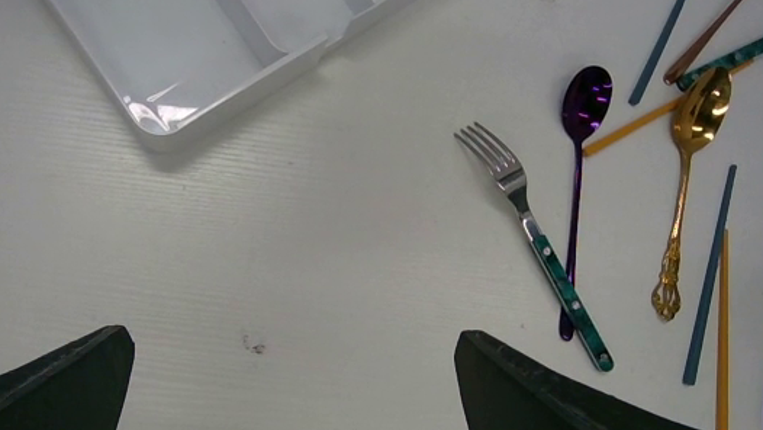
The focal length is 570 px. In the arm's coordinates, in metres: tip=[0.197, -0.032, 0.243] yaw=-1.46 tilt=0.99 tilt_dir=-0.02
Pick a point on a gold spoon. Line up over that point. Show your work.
Gold spoon: pixel (699, 116)
Spot straight below the gripper: (238, 331)
Error right in the picture ~ 0.353 m
Error up in the picture ~ 0.166 m
Picture right, in the arm's axes = (cos(yaw), sin(yaw)) = (cos(-1.46), sin(-1.46)) = (0.111, -0.994)
Picture up, in the arm's axes = (-sin(yaw), cos(yaw)) = (0.994, 0.111)
Move = error right * picture right + error up * picture up = 0.353 * (0.111, -0.994) + 0.166 * (0.994, 0.111) = (0.204, -0.332) m
New position = tip + move = (0.197, -0.032) + (0.204, -0.332) = (0.401, -0.364) m
Distance to move = sqrt(0.204**2 + (-0.332)**2) = 0.390 m
Lined up to begin with (within 0.02 m)? 0.390 >= 0.02, so no
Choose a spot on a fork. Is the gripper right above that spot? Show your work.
Fork: pixel (476, 138)
Spot straight below the gripper: (238, 331)
Error right in the picture ~ 0.173 m
Error up in the picture ~ 0.143 m
Picture right, in the arm's axes = (cos(yaw), sin(yaw)) = (cos(-1.46), sin(-1.46)) = (0.111, -0.994)
Picture up, in the arm's axes = (-sin(yaw), cos(yaw)) = (0.994, 0.111)
Move = error right * picture right + error up * picture up = 0.173 * (0.111, -0.994) + 0.143 * (0.994, 0.111) = (0.161, -0.156) m
New position = tip + move = (0.197, -0.032) + (0.161, -0.156) = (0.358, -0.188) m
Distance to move = sqrt(0.161**2 + (-0.156)**2) = 0.224 m
Lined up (within 0.02 m)? 0.224 >= 0.02, so no
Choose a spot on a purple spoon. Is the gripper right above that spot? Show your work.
Purple spoon: pixel (586, 102)
Spot straight below the gripper: (238, 331)
Error right in the picture ~ 0.252 m
Error up in the picture ~ 0.169 m
Picture right, in the arm's axes = (cos(yaw), sin(yaw)) = (cos(-1.46), sin(-1.46)) = (0.111, -0.994)
Picture up, in the arm's axes = (-sin(yaw), cos(yaw)) = (0.994, 0.111)
Move = error right * picture right + error up * picture up = 0.252 * (0.111, -0.994) + 0.169 * (0.994, 0.111) = (0.196, -0.232) m
New position = tip + move = (0.197, -0.032) + (0.196, -0.232) = (0.393, -0.264) m
Distance to move = sqrt(0.196**2 + (-0.232)**2) = 0.304 m
Lined up (within 0.02 m)? 0.304 >= 0.02, so no
